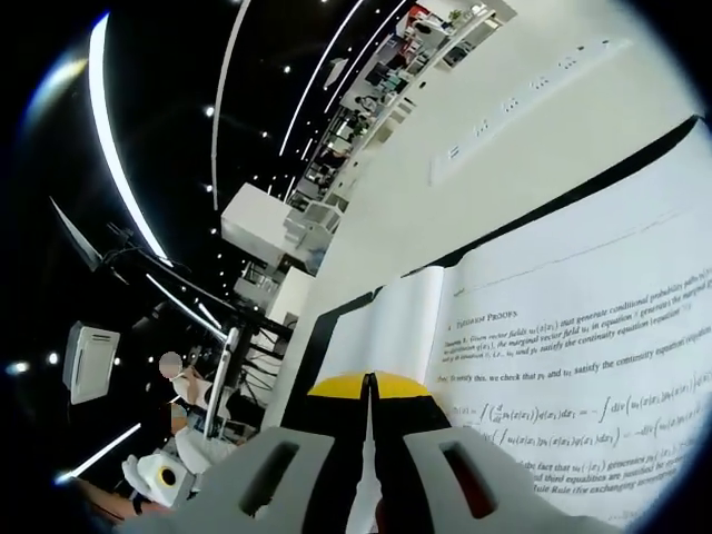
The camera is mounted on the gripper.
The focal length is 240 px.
Query: how far away is the spot at pixel (359, 80) from the camera in this shot
Measure in metres. Number only.
Result: 3.939
Query: Depth to the spot at pixel (419, 326), please. Measure in metres. Number only.
Result: 0.121
Query: Camera-to-spot at pixel (338, 363) range in metres? Number only.
Result: 0.207
Query: How far away does the spot at pixel (304, 159) sit from the point where this was shot in metres? Number only.
Result: 4.892
Query: Camera distance of the spot at pixel (391, 378) in metres? Number only.
Result: 0.101
Query: At what distance from the camera does the spot at pixel (326, 72) appear in metres? Number only.
Result: 3.927
